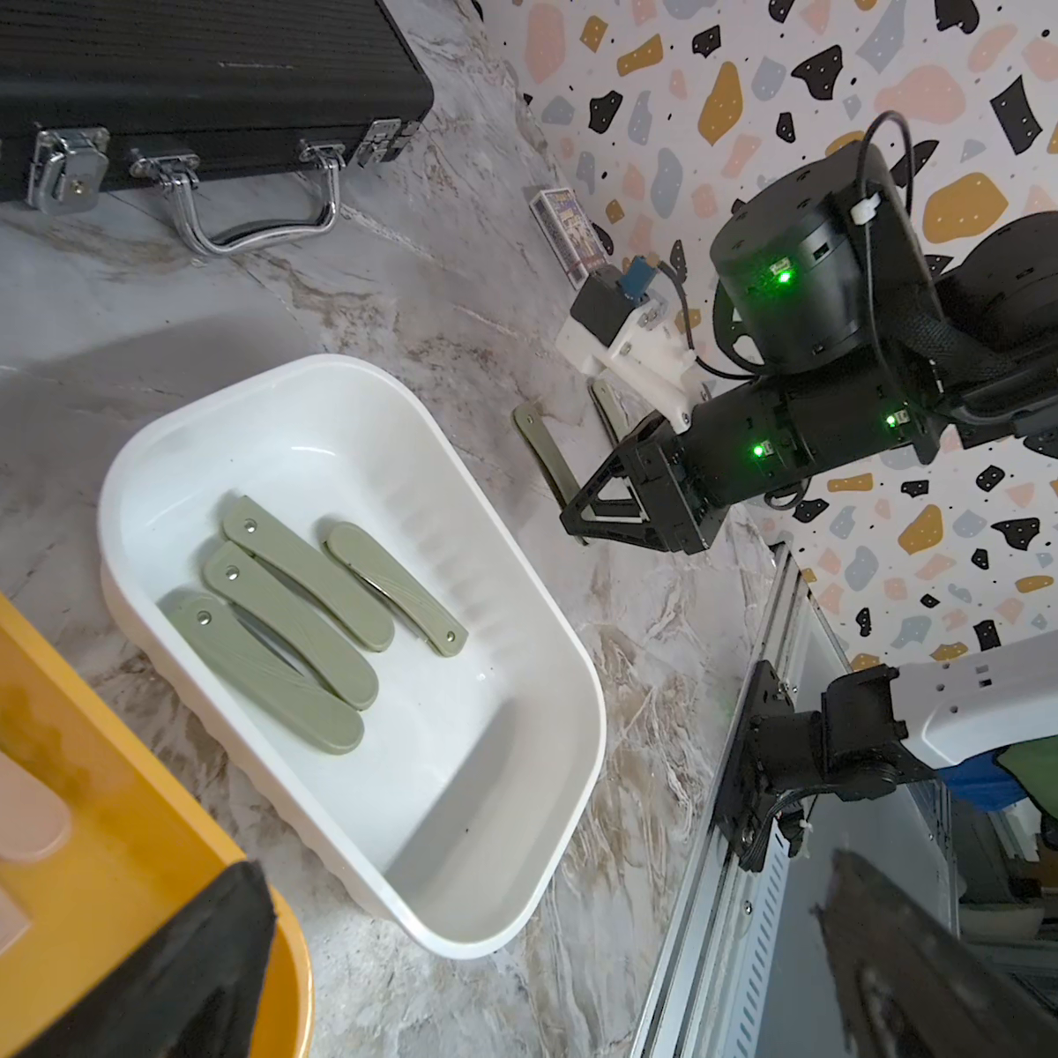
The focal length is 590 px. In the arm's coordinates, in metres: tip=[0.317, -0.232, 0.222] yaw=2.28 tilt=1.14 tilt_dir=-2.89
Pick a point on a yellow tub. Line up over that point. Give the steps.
Yellow tub: at (148, 843)
Where the gripper would land: (182, 889)
Error right in the picture: about -0.018 m
Error up in the picture: about 0.013 m
Picture right, in the arm's axes = (cos(yaw), sin(yaw)) = (cos(2.28), sin(2.28)) = (-0.651, 0.759)
Picture up, in the arm's axes = (-sin(yaw), cos(yaw)) = (-0.759, -0.651)
Move = error right * picture right + error up * picture up = -0.018 * (-0.651, 0.759) + 0.013 * (-0.759, -0.651) = (0.002, -0.022) m
New position = tip + move = (0.317, -0.232) + (0.002, -0.022) = (0.319, -0.254) m
Distance to move = sqrt(0.002^2 + (-0.022)^2) = 0.022 m
Lined up before moving (within 0.02 m)? 0.022 >= 0.02, so no
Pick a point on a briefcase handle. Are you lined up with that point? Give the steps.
Briefcase handle: at (172, 170)
Where the gripper would land: (182, 889)
Error right in the picture: about -0.085 m
Error up in the picture: about 0.282 m
Picture right, in the arm's axes = (cos(yaw), sin(yaw)) = (cos(2.28), sin(2.28)) = (-0.651, 0.759)
Picture up, in the arm's axes = (-sin(yaw), cos(yaw)) = (-0.759, -0.651)
Move = error right * picture right + error up * picture up = -0.085 * (-0.651, 0.759) + 0.282 * (-0.759, -0.651) = (-0.159, -0.248) m
New position = tip + move = (0.317, -0.232) + (-0.159, -0.248) = (0.158, -0.480) m
Distance to move = sqrt((-0.159)^2 + (-0.248)^2) = 0.295 m
Lined up (within 0.02 m)? 0.295 >= 0.02, so no
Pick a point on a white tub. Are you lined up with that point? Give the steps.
White tub: at (436, 817)
Where the gripper would land: (182, 889)
Error right in the picture: about 0.117 m
Error up in the picture: about 0.030 m
Picture right, in the arm's axes = (cos(yaw), sin(yaw)) = (cos(2.28), sin(2.28)) = (-0.651, 0.759)
Picture up, in the arm's axes = (-sin(yaw), cos(yaw)) = (-0.759, -0.651)
Move = error right * picture right + error up * picture up = 0.117 * (-0.651, 0.759) + 0.030 * (-0.759, -0.651) = (-0.099, 0.069) m
New position = tip + move = (0.317, -0.232) + (-0.099, 0.069) = (0.218, -0.163) m
Distance to move = sqrt((-0.099)^2 + 0.069^2) = 0.121 m
Lined up (within 0.02 m)? 0.121 >= 0.02, so no
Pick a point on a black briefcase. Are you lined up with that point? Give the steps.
Black briefcase: at (37, 100)
Where the gripper would land: (182, 889)
Error right in the picture: about -0.127 m
Error up in the picture: about 0.242 m
Picture right, in the arm's axes = (cos(yaw), sin(yaw)) = (cos(2.28), sin(2.28)) = (-0.651, 0.759)
Picture up, in the arm's axes = (-sin(yaw), cos(yaw)) = (-0.759, -0.651)
Move = error right * picture right + error up * picture up = -0.127 * (-0.651, 0.759) + 0.242 * (-0.759, -0.651) = (-0.101, -0.254) m
New position = tip + move = (0.317, -0.232) + (-0.101, -0.254) = (0.216, -0.486) m
Distance to move = sqrt((-0.101)^2 + (-0.254)^2) = 0.273 m
Lined up (within 0.02 m)? 0.273 >= 0.02, so no
